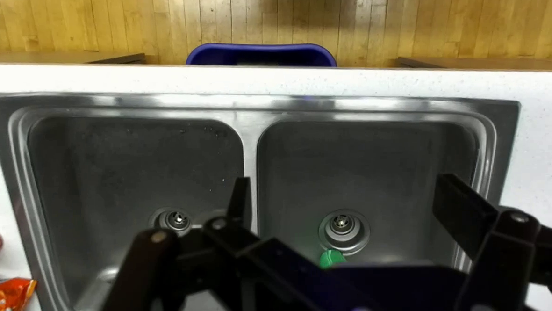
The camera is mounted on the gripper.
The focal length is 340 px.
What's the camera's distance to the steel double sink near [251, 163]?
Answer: approx. 56.2 centimeters
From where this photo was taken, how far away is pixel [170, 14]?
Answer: approx. 140.5 centimeters
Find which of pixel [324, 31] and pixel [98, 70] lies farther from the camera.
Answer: pixel [324, 31]
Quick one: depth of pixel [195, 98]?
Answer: approx. 52.9 centimeters
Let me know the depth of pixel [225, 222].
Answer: approx. 11.7 centimeters
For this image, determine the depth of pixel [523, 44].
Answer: approx. 140.3 centimeters
